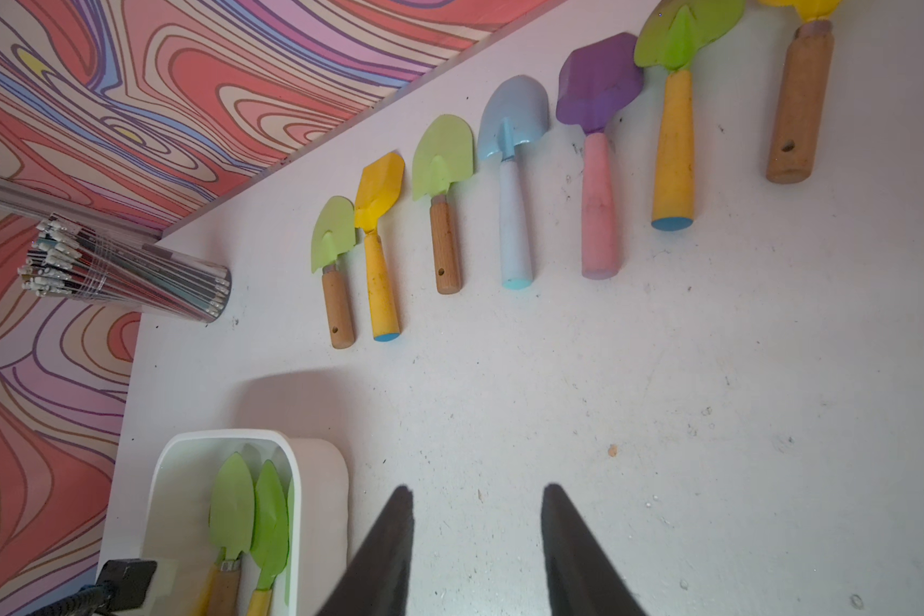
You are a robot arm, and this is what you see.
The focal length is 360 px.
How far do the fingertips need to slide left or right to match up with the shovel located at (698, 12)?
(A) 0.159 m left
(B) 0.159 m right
(B) 0.159 m right
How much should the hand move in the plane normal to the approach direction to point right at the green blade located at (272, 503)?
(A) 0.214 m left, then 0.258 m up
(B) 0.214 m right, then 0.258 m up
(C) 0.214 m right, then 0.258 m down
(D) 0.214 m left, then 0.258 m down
(D) 0.214 m left, then 0.258 m down
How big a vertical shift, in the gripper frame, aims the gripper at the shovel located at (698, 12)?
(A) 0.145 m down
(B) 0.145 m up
(B) 0.145 m up
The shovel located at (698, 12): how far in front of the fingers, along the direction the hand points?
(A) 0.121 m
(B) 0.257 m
(B) 0.257 m
